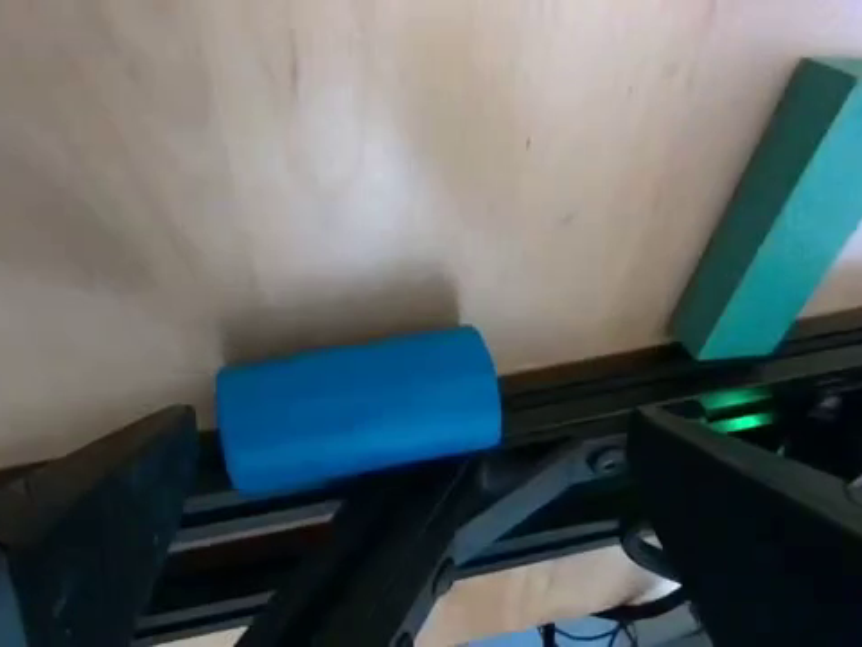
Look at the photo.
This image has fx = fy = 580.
If this image were rotated 180 degrees, which side of the teal-green block at pixel 850,117 would the gripper be on, right or left?
Answer:
Right
To crop the teal-green block at pixel 850,117 out of this picture while leaving the small blue cylinder at pixel 351,410 in, which edge, left or right, should the crop come from?
Answer:
Right
